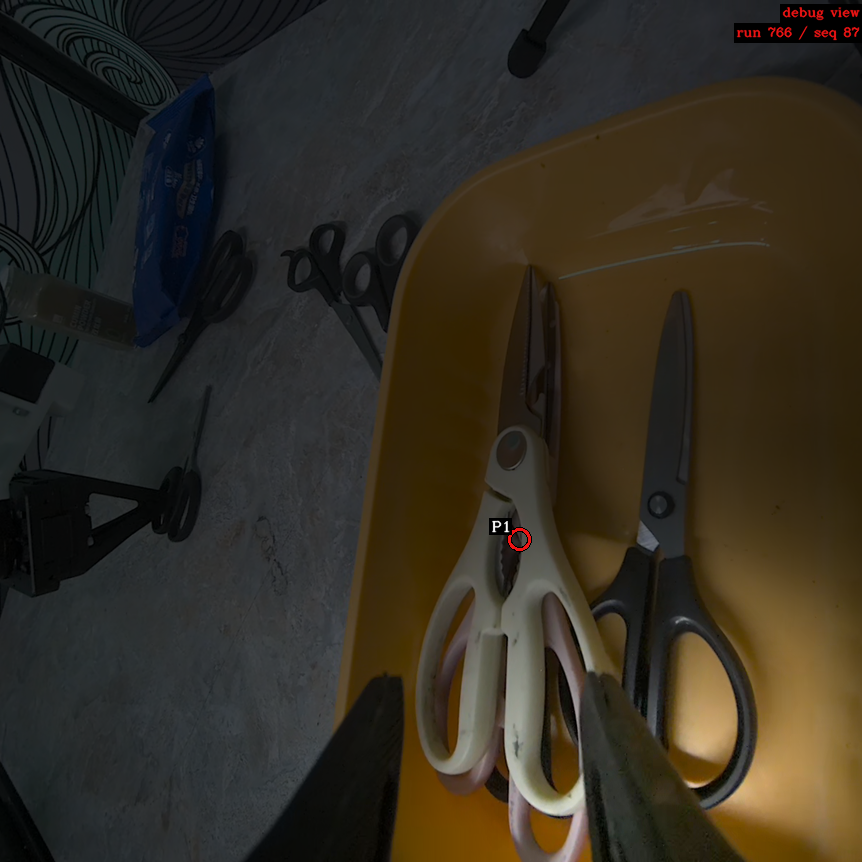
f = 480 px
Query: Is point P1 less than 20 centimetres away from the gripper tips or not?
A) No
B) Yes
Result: B
